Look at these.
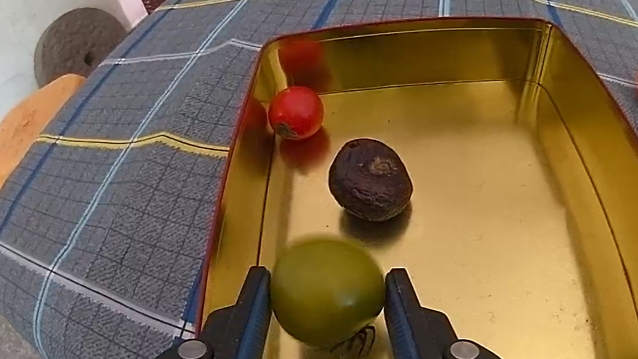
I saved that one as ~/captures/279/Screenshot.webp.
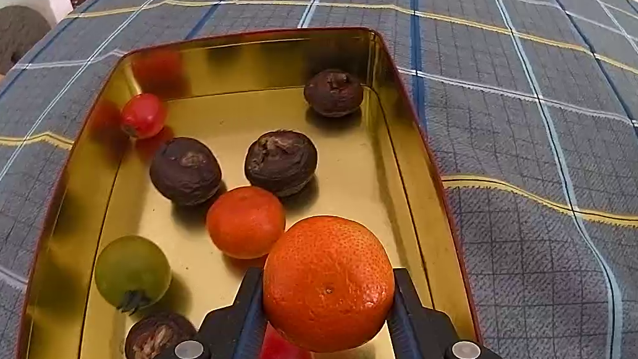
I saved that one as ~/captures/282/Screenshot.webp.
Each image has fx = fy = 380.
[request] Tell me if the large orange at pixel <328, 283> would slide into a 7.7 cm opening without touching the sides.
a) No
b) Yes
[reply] b
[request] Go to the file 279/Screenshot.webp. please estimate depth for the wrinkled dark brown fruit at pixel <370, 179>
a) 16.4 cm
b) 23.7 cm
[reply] a
